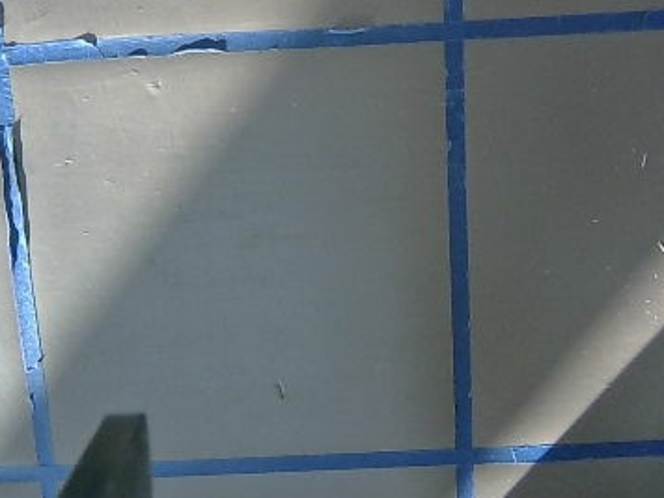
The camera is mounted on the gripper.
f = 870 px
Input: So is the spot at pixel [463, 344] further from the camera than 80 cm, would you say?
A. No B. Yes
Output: A
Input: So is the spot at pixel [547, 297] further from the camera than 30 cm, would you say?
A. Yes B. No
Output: A
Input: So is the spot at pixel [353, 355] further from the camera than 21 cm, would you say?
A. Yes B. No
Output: A
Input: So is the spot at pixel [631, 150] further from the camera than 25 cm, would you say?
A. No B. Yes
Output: B
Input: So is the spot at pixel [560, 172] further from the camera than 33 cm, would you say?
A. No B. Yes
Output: B
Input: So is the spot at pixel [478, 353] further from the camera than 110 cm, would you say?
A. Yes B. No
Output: B
